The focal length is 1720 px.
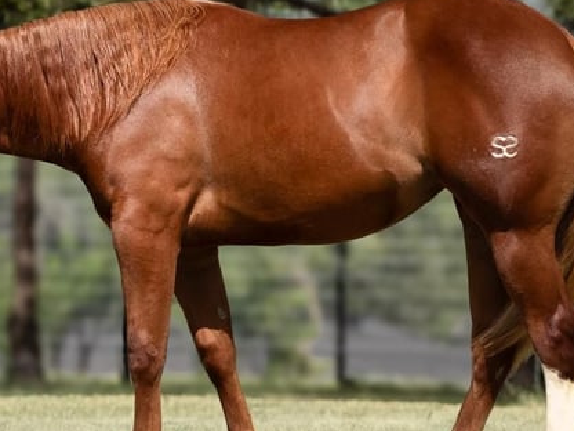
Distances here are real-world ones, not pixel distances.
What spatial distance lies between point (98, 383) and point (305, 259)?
10.7 meters

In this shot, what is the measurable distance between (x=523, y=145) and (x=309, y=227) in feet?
3.32

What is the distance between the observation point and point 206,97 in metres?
7.09

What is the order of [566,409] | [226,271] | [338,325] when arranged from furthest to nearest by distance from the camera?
[226,271] > [338,325] > [566,409]

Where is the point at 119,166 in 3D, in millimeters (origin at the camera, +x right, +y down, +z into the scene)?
(-691, -202, 7059)

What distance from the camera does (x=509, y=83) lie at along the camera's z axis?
6654 millimetres

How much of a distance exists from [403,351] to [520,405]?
6.12 m

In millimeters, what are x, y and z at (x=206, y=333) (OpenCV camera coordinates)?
(-348, 509, 7387)

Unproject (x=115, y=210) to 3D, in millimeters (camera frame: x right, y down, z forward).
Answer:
(-710, -20, 7079)

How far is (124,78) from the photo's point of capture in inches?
282

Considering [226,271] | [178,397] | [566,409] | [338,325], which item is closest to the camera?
[566,409]

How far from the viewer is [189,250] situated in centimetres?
740

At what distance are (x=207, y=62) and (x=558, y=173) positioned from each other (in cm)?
155

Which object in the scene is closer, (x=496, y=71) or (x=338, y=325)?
(x=496, y=71)

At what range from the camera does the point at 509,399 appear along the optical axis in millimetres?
13231

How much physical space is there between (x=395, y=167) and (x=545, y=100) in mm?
663

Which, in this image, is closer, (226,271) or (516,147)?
(516,147)

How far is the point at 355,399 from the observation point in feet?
44.8

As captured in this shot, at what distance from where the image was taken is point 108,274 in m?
21.8

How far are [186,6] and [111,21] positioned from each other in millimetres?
342

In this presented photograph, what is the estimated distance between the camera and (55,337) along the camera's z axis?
22.8m

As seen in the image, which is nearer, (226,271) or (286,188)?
(286,188)

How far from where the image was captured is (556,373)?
6614 mm
